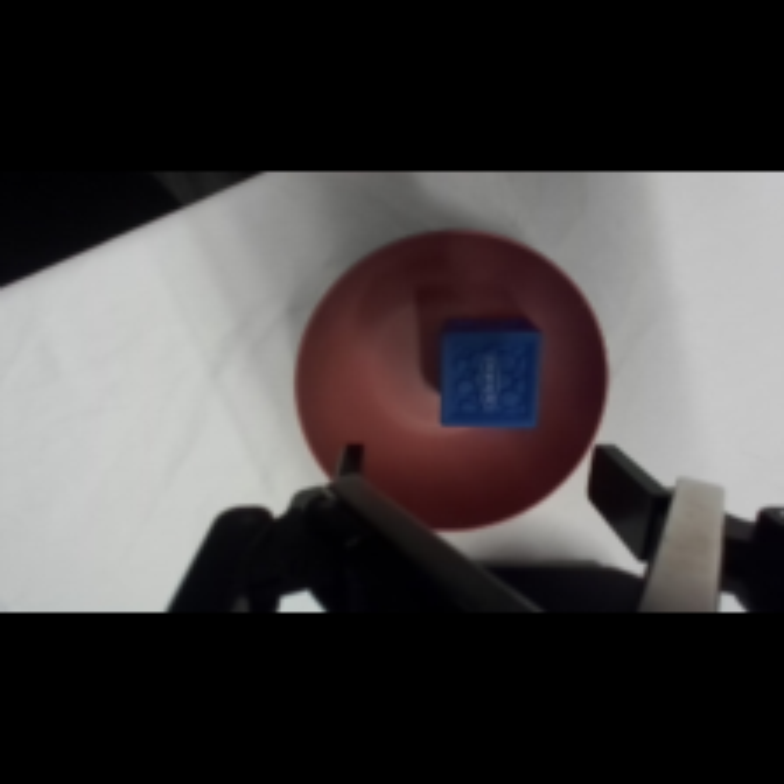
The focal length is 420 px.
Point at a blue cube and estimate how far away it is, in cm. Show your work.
Pixel: (491, 372)
Edges: (491, 323), (491, 425)
Size in pixels = 425 - 323 = 102 px
True size ≈ 5.6 cm
Depth = focal length × true size / size in pixels = 420 × 5.6 / 102 = 23.1 cm
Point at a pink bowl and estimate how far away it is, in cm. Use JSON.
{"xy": [369, 355], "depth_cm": 27.9}
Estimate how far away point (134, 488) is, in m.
0.311
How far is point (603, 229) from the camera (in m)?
0.264
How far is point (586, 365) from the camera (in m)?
0.238
